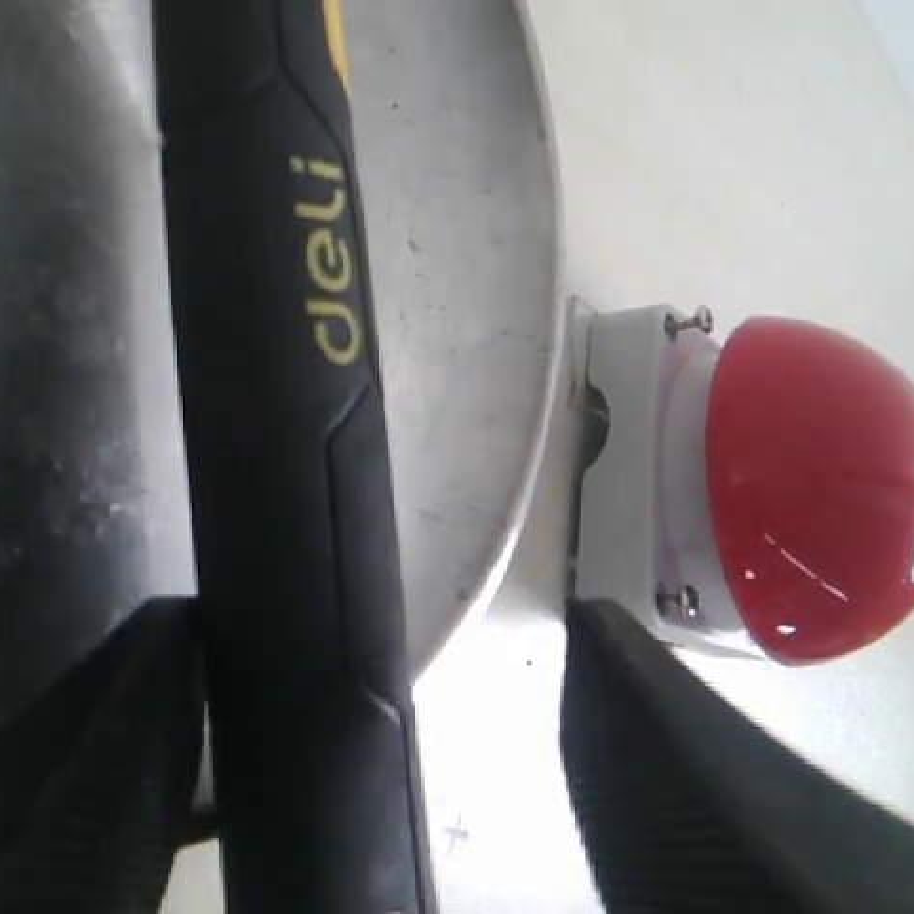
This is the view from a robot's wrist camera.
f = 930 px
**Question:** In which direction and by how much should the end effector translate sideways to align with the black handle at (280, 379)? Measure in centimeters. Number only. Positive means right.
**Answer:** -1.3

